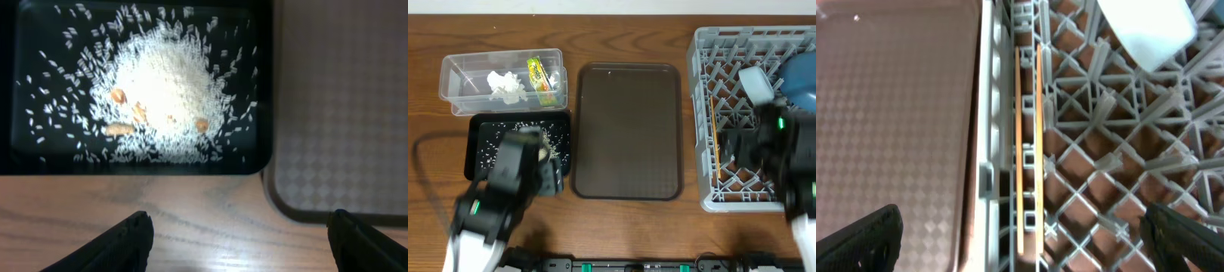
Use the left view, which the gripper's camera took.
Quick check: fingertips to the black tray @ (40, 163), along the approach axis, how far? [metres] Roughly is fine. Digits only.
0.14
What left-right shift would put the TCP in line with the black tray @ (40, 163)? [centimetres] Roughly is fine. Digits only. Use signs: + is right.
-20
